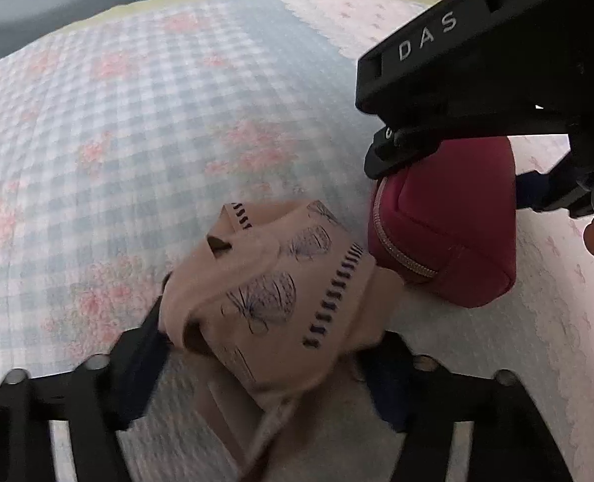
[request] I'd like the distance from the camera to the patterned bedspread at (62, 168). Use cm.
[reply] around 14.1 cm
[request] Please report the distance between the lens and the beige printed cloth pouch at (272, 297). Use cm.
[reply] around 8.0 cm
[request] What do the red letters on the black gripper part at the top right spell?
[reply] The letters are white or pale grey rather than red, and they spell DAS.
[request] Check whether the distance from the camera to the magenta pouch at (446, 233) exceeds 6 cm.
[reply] yes
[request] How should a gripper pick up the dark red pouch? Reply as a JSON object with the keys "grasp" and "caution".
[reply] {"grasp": "close the fingers gently on opposite sides of the pouch", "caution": "avoid squeezing hard or snagging the zip"}
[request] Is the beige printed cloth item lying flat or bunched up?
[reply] It is bunched up and crumpled.
